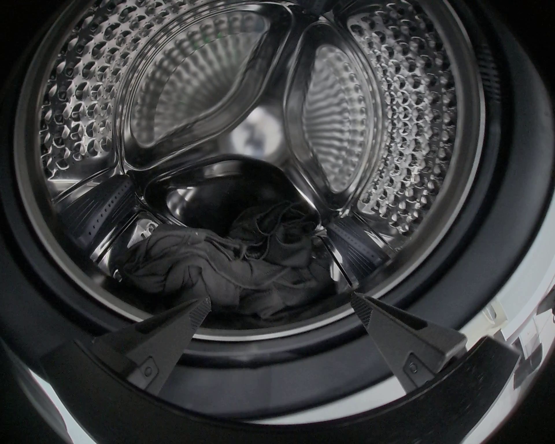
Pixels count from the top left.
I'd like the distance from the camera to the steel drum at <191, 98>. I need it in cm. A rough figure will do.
16 centimetres
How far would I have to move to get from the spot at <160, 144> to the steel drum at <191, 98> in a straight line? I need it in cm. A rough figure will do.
9 centimetres
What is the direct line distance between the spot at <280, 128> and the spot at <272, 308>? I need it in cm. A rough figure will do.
24 centimetres
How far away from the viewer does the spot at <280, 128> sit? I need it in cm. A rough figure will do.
20 centimetres
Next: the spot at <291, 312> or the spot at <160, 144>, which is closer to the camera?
the spot at <291, 312>
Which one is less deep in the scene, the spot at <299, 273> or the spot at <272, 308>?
the spot at <272, 308>
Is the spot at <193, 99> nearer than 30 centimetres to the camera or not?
yep
